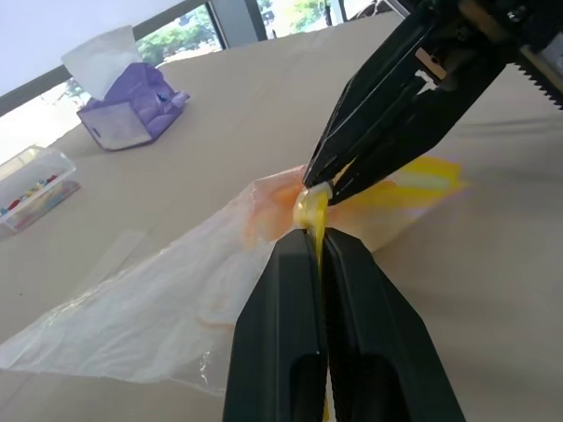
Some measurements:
* **range to pixel (256, 308):** 6.9 centimetres
* **pixel (342, 308)/pixel (542, 75) farther from lens:** pixel (542, 75)
* **distant one of pixel (481, 73), pixel (72, 52):** pixel (72, 52)
* **pixel (475, 73) depth (from camera):** 13.9 centimetres
